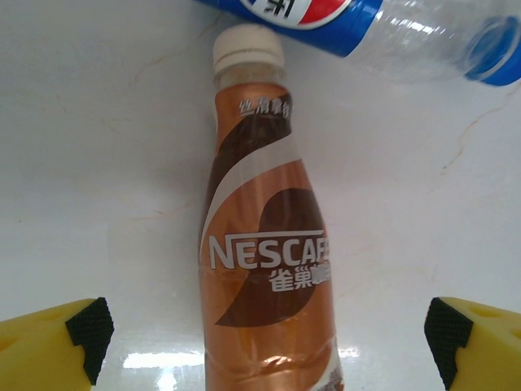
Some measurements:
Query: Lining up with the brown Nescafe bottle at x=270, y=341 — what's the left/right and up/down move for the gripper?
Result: 0 centimetres right / 2 centimetres down
